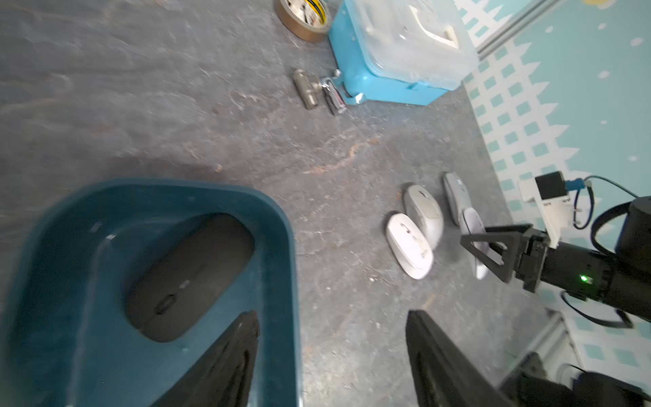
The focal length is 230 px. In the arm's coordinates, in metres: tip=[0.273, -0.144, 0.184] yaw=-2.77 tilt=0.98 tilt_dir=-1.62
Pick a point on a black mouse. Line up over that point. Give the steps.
Black mouse: at (186, 280)
Spot straight below the gripper: (243, 310)
Offset right in the picture ≈ -0.055 m
Offset up in the picture ≈ 0.024 m
Picture right, in the arm's axes = (cos(yaw), sin(yaw)) = (cos(-2.77), sin(-2.77)) = (-0.932, -0.363)
Picture up, in the arm's axes = (-sin(yaw), cos(yaw)) = (0.363, -0.932)
Move = offset right · picture right + offset up · picture up = -0.055 · (-0.932, -0.363) + 0.024 · (0.363, -0.932) = (0.060, -0.002) m
New position = tip + move = (0.273, -0.144) + (0.060, -0.002) = (0.333, -0.146) m
Distance to move = √(0.060² + (-0.002)²) = 0.060 m
Already lined up (within 0.02 m)? 0.060 ≥ 0.02, so no
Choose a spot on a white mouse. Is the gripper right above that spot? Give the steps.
White mouse: at (408, 242)
Spot straight below the gripper: (243, 310)
Offset right in the picture ≈ 0.223 m
Offset up in the picture ≈ 0.083 m
Picture right, in the arm's axes = (cos(yaw), sin(yaw)) = (cos(-2.77), sin(-2.77)) = (-0.932, -0.363)
Picture up, in the arm's axes = (-sin(yaw), cos(yaw)) = (0.363, -0.932)
Move = offset right · picture right + offset up · picture up = 0.223 · (-0.932, -0.363) + 0.083 · (0.363, -0.932) = (-0.178, -0.158) m
New position = tip + move = (0.273, -0.144) + (-0.178, -0.158) = (0.095, -0.302) m
Distance to move = √((-0.178)² + (-0.158)²) = 0.238 m
Lined up (within 0.02 m)? 0.238 ≥ 0.02, so no
